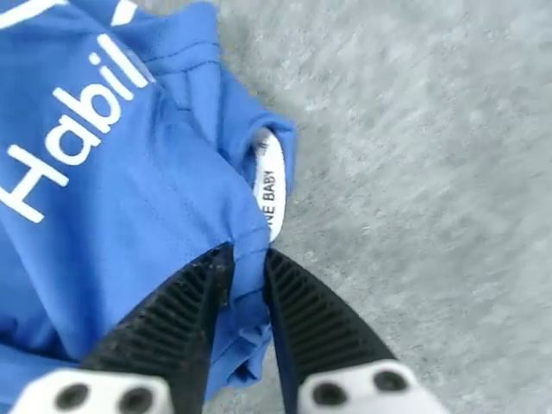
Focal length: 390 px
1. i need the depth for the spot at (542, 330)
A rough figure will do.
about 0.20 m
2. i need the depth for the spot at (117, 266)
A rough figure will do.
about 0.14 m
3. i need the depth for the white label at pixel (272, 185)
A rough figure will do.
about 0.14 m
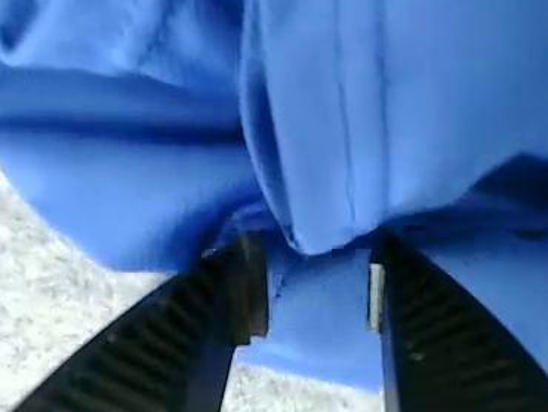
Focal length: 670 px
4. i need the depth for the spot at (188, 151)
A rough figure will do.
about 0.13 m
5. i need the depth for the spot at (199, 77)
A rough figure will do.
about 0.12 m
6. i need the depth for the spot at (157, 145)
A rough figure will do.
about 0.13 m
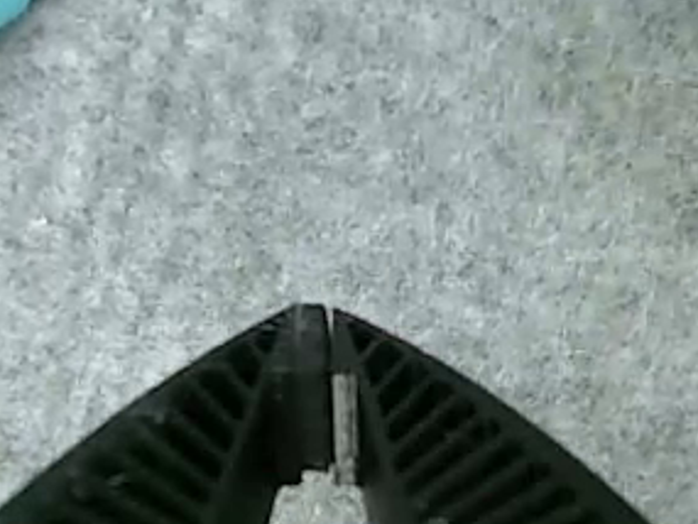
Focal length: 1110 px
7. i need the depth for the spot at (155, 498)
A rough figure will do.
about 0.10 m
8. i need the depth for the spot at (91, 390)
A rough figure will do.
about 0.20 m
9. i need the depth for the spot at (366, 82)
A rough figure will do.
about 0.18 m
